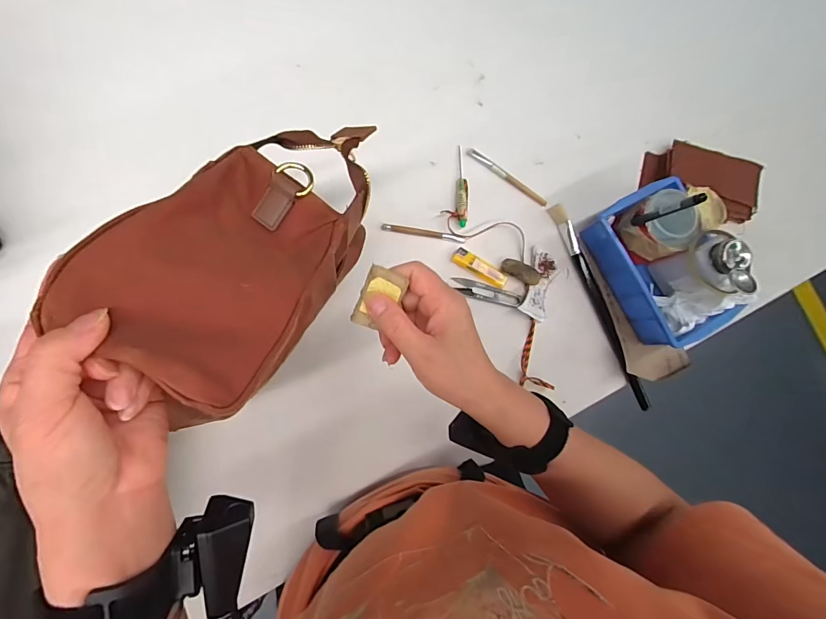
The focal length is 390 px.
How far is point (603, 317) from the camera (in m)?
0.53
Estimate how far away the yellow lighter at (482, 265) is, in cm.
52.2
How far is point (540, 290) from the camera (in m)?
0.52
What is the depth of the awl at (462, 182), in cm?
53.5
